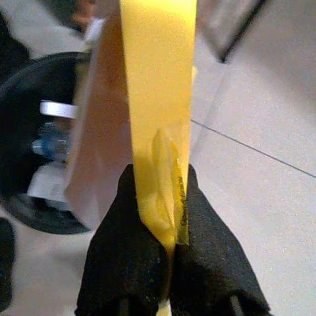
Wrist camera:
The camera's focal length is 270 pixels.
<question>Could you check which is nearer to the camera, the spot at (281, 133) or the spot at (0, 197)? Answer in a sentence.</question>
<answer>Pretty sure it's the spot at (0, 197).</answer>
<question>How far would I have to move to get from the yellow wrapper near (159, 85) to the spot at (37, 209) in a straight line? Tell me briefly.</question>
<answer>Straight line: 0.364 m.</answer>
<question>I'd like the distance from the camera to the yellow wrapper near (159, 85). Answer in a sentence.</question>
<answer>The camera is 0.057 m from the yellow wrapper near (159, 85).</answer>
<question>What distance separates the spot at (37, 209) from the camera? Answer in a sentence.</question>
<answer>I'd estimate 0.366 m.</answer>
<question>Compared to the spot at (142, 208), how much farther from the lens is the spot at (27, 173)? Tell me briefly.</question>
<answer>Around 0.363 m deeper.</answer>
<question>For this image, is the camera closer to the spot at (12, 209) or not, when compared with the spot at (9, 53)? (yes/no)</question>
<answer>yes</answer>
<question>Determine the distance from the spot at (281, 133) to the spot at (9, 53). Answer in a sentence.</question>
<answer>My estimate is 0.558 m.</answer>
